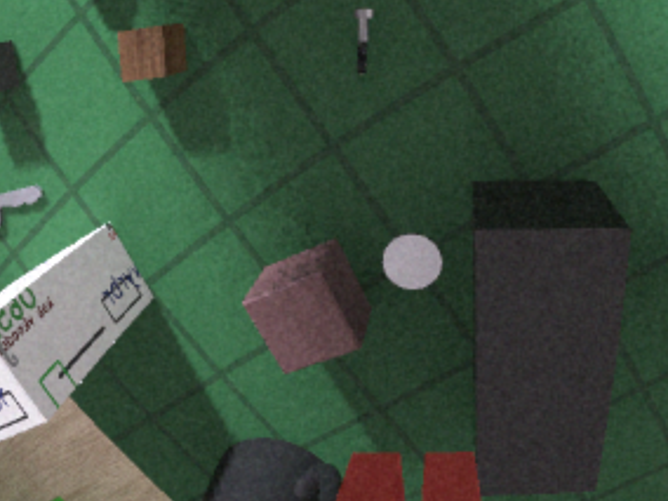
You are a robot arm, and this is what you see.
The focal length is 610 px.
Q: Would the box at (24, 349) be more than 0.4 metres from the camera in this shot? (yes/no)
A: no
Q: From this vantage point, how far off is the bolt at (363, 36)? A rough figure will do. Answer in a sentence.
A: It's about 0.21 metres away.
Q: distance the block at (544, 332) and the coin at (412, 259)
A rough figure will do. Tell me briefly.
A: 0.07 metres
